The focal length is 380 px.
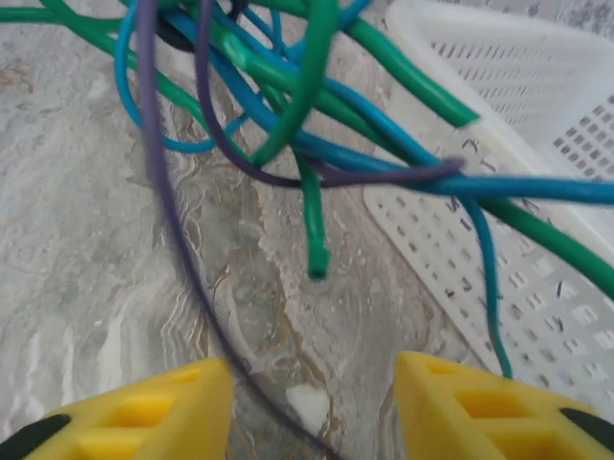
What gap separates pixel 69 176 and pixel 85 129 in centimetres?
3.3

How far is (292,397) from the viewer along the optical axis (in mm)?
153

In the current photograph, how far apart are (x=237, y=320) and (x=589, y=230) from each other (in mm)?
132

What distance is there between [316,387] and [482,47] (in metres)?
0.207

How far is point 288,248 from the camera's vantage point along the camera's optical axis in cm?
19.6

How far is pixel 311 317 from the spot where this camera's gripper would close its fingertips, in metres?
0.085

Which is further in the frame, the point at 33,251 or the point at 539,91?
the point at 539,91

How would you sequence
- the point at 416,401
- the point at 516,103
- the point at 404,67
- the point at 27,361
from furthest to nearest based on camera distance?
the point at 516,103
the point at 27,361
the point at 416,401
the point at 404,67

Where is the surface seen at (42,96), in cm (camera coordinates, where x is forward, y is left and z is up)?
(19.1, 13.7, 6.9)

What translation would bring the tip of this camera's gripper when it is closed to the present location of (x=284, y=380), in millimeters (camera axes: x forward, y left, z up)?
(63, 11, -27)

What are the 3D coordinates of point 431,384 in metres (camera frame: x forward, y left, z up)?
(0.073, -0.024, -0.030)

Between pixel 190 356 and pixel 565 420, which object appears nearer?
pixel 565 420

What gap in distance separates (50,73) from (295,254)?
165 mm

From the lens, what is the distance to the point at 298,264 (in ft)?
0.633

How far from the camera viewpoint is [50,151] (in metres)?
0.174

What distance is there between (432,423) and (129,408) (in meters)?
0.057

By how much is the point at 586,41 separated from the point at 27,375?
43.4 cm

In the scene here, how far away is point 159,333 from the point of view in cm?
14.7

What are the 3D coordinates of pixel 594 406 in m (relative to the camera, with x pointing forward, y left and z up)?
(0.145, -0.112, -0.069)

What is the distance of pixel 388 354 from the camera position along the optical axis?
0.601 ft

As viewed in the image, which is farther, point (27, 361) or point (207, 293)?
point (207, 293)

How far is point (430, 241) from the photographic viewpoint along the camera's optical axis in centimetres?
19.0

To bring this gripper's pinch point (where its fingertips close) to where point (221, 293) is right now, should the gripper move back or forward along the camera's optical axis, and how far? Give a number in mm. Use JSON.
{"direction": "forward", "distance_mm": 74}

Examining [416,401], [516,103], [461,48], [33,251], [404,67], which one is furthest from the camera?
[516,103]

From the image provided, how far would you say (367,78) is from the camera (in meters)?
0.345

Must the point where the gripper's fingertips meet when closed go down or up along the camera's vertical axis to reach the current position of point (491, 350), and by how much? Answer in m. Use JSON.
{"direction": "down", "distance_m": 0.024}

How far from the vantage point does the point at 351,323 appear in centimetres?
18.5
